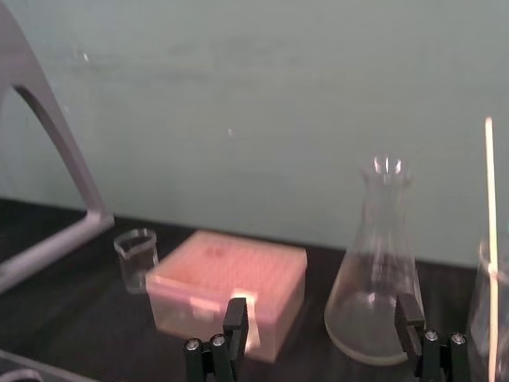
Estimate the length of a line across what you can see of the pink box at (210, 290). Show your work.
True size ≈ 13.0 cm
Edges: (147, 279), (299, 307)
Apparent size = √((299 - 147)² + (307 - 279)²) = 155 px
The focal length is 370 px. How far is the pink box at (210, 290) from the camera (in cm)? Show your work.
Depth = focal length × true size / apparent size = 370 × 13.0 / 155 = 31.0 cm
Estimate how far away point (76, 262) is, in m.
0.415
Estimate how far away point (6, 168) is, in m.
0.938
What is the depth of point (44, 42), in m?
0.766
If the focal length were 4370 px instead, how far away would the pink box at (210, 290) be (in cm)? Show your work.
Depth = focal length × true size / apparent size = 4370 × 13.0 / 155 = 366.5 cm
